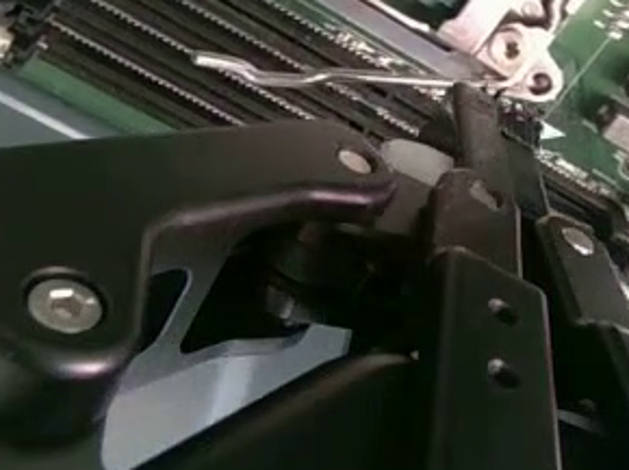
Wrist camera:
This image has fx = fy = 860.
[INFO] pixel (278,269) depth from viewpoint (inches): 4.3
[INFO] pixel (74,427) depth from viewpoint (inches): 3.0
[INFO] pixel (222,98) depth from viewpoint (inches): 7.7
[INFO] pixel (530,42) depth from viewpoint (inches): 6.9
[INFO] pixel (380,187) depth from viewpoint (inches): 4.3
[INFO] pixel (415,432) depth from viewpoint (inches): 3.0
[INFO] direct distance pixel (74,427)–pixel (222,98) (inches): 5.1
